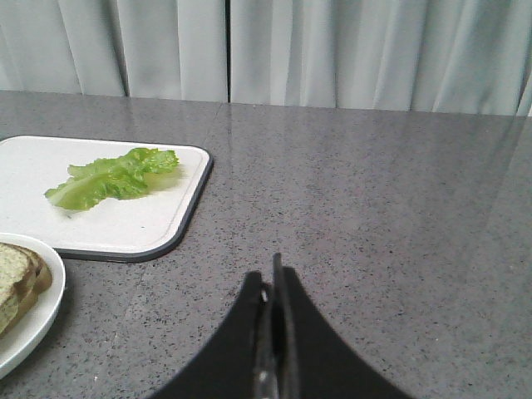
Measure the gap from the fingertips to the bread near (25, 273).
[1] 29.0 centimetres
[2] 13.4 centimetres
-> 1
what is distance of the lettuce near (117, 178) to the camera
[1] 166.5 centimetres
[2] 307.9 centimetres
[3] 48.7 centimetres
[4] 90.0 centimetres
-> 3
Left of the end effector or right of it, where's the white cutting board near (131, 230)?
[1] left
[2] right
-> 1
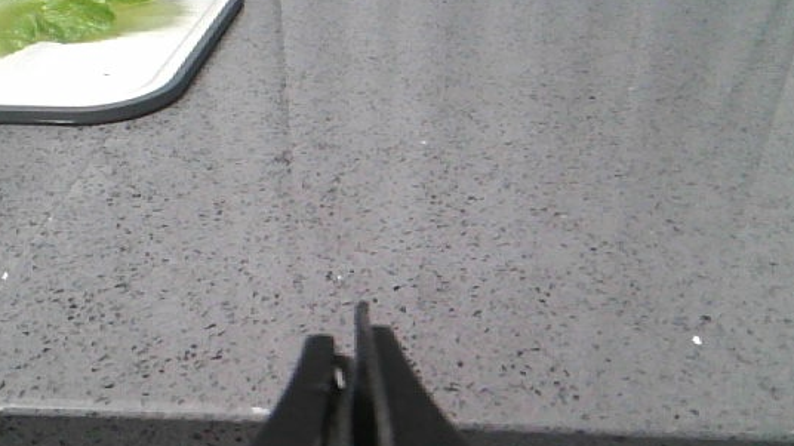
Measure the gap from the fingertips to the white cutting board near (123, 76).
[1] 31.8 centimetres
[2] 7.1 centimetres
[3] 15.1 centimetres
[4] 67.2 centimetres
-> 1
